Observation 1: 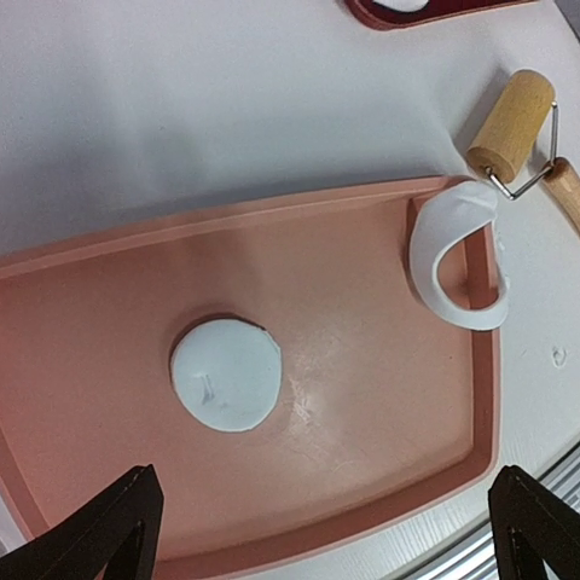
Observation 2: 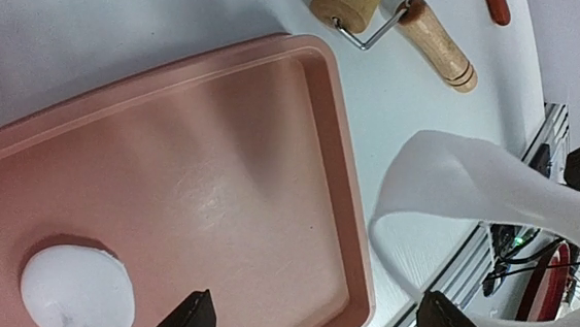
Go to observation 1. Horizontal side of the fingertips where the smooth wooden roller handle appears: right
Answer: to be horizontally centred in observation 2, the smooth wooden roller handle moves left.
